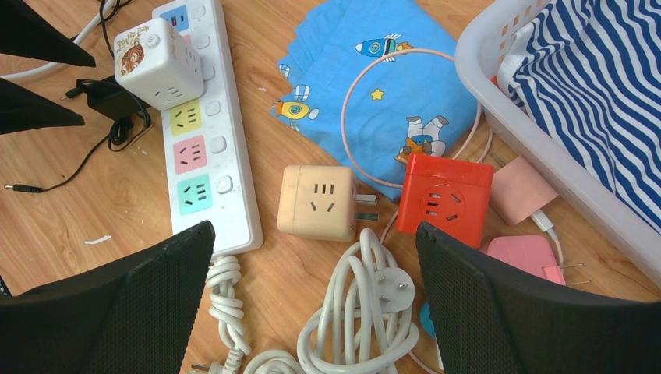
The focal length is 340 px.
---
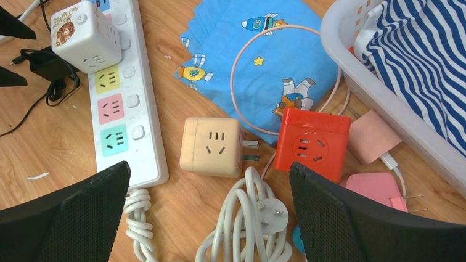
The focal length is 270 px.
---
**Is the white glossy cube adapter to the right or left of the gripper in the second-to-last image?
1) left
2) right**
1) left

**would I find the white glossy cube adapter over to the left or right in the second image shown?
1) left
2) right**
1) left

